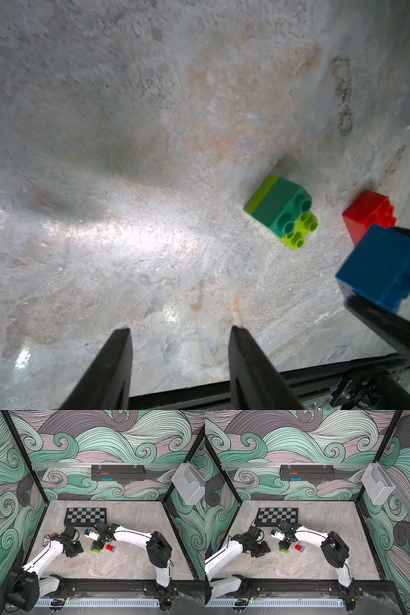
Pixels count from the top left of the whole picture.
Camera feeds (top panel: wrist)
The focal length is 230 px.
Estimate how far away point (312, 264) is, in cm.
22.4
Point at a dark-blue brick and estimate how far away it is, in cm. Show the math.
Pixel: (379, 266)
Edge pixels: (365, 297), (401, 233)
Apparent size = √((401 - 365)² + (297 - 233)²) = 73 px
Physical size ≈ 3.7 cm
Distance from the camera = focal length · physical size / apparent size = 230 · 3.7 / 73 = 11.7 cm
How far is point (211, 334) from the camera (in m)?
0.209
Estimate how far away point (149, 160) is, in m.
0.130
